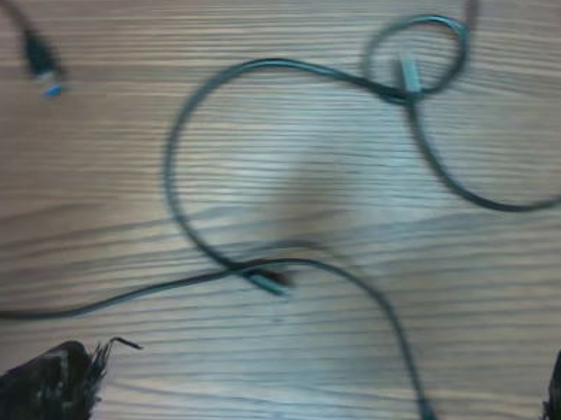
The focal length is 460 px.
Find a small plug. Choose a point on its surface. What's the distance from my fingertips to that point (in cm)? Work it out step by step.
Where the fingertips would meet: at (328, 369), depth ≈ 9.5 cm
Small plug: at (44, 68), depth ≈ 30.3 cm
Ahead = object depth − fingertip depth = 30.3 − 9.5 = 20.8 cm
Right of the fingertips ≈ -18.8 cm
Down from the fingertips ≈ -12.2 cm
Total distance = √(ahead² + right² + down²) = √(20.8² + (-18.8)² + (-12.2)²) = 30.6 cm
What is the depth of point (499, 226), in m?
0.31
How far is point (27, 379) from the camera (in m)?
0.07
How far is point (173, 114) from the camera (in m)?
0.31
